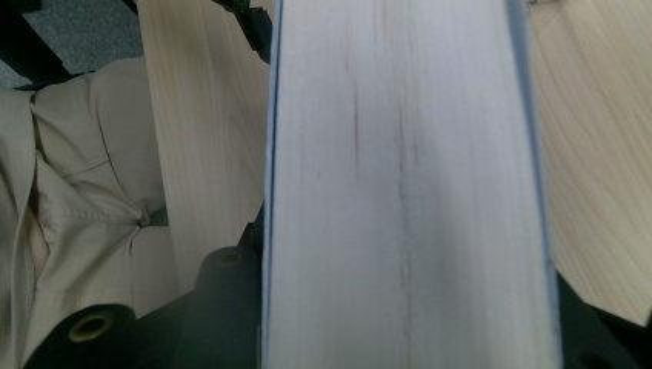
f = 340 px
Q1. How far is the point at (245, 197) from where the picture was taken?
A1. 28.8 cm

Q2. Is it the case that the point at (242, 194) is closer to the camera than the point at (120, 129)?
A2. Yes

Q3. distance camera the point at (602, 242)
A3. 27.1 cm

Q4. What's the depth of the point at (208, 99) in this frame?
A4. 31.2 cm

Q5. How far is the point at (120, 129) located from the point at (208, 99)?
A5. 13.8 cm

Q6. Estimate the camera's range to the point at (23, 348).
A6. 29.2 cm

